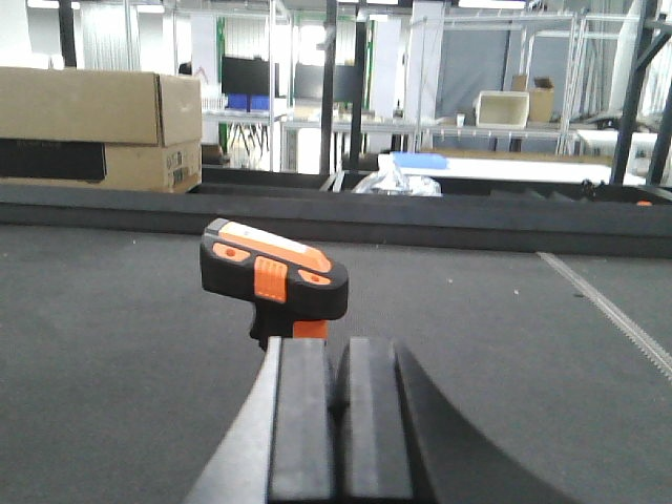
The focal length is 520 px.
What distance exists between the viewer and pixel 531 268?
85.8 cm

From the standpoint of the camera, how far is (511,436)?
0.446 meters

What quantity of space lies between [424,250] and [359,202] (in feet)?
0.484

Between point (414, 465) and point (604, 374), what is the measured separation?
54.9 centimetres

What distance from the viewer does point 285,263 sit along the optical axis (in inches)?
13.56

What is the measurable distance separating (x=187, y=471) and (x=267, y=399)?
1.166 feet

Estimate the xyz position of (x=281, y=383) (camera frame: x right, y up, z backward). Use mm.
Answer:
(-10, -27, -97)

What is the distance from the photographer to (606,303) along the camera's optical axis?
723 millimetres

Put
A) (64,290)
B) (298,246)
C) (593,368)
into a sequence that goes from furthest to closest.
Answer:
(64,290) → (593,368) → (298,246)

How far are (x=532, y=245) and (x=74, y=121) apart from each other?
2.866 feet

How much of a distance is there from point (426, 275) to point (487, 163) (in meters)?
1.736

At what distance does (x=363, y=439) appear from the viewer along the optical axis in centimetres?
8.4

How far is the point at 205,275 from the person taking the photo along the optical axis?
1.121 feet

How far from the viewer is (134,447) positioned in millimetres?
423

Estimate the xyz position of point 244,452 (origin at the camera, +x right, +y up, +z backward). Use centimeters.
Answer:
(-1.4, -3.4, -8.2)

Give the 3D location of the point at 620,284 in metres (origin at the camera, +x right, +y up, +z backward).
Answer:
(0.428, -0.073, -0.798)

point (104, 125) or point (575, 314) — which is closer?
point (575, 314)

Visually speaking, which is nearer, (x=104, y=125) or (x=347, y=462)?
(x=347, y=462)

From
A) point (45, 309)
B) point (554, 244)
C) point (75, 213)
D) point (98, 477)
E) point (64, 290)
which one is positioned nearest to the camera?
point (98, 477)

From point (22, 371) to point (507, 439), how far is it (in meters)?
0.465

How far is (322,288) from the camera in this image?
33.6cm

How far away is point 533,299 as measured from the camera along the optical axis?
2.396 feet

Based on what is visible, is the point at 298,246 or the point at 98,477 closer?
the point at 298,246
